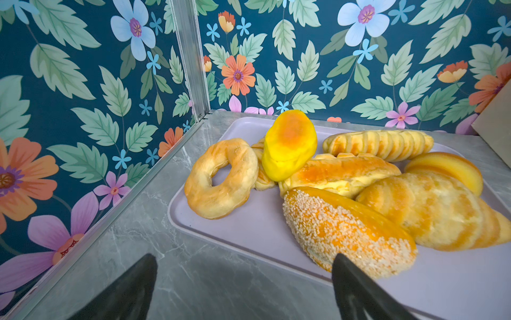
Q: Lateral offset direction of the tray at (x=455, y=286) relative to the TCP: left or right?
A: I'd say right.
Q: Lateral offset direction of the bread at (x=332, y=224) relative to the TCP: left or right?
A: I'd say right.
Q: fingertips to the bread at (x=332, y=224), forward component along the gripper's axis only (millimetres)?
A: The bread at (x=332, y=224) is 43 millimetres ahead.
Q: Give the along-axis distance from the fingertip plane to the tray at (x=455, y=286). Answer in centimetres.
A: 3.4 centimetres ahead.
